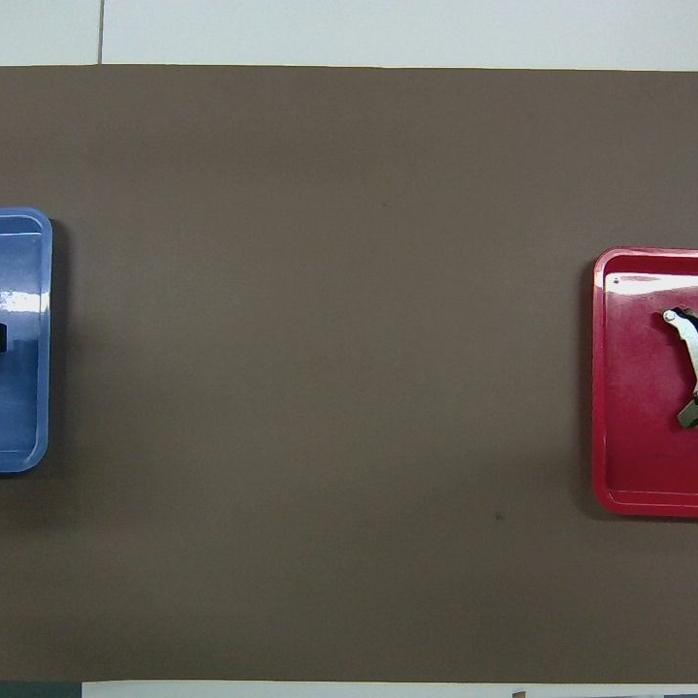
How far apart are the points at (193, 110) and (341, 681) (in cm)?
75.7
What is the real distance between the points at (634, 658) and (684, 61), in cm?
78.3
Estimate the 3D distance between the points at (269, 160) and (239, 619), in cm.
59.0
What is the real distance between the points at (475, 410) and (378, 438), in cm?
12.9
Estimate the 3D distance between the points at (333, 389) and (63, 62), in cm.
58.1
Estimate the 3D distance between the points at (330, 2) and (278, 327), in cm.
45.8
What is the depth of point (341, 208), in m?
0.879
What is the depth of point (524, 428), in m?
0.845
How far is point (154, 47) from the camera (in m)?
0.906
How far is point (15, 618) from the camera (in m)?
0.812
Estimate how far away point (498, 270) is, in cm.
87.2
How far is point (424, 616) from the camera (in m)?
0.818
